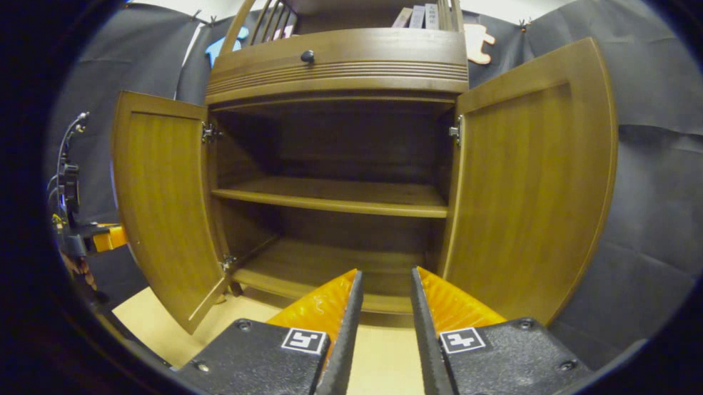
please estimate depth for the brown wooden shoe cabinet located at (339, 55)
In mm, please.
The camera is 320 millimeters from the brown wooden shoe cabinet located at (339, 55).
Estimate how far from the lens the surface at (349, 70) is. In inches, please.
I'd estimate 12.7 inches.
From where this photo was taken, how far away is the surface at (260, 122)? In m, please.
Looks like 0.599 meters.
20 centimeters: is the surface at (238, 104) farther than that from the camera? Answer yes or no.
Yes.
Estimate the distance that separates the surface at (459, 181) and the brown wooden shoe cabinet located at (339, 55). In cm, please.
Straight line: 31.7 centimeters.
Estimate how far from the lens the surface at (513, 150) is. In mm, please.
Close to 182 millimeters.
